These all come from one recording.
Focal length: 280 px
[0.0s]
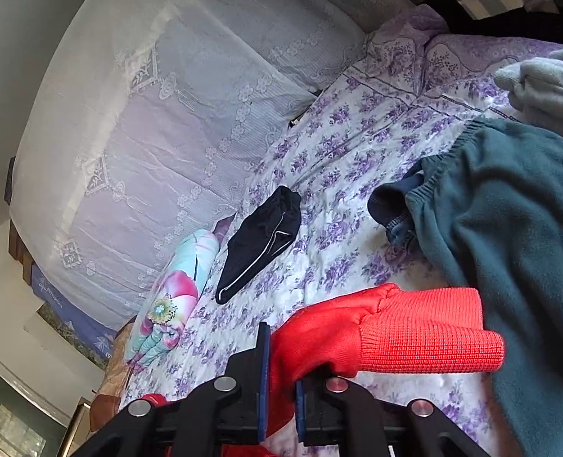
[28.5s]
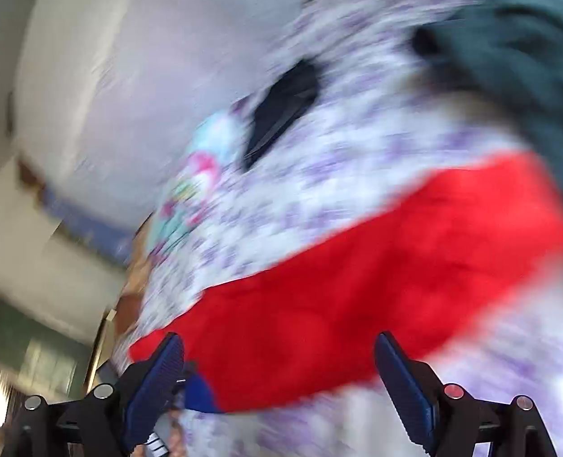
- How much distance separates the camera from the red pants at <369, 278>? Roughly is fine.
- Its depth is about 174 mm.
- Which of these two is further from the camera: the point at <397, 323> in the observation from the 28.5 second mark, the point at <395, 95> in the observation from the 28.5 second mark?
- Probably the point at <395, 95> in the observation from the 28.5 second mark.
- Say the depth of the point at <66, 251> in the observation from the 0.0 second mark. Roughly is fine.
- Roughly 1019 mm.
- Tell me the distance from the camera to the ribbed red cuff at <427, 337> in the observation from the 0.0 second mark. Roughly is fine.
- That's 80 mm.
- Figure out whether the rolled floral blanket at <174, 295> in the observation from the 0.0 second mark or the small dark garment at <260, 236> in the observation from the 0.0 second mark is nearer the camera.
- That's the small dark garment.
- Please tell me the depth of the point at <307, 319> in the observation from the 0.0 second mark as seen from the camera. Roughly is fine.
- It's roughly 102 mm from the lens.
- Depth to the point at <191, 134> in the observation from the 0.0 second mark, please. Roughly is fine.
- It's about 808 mm away.
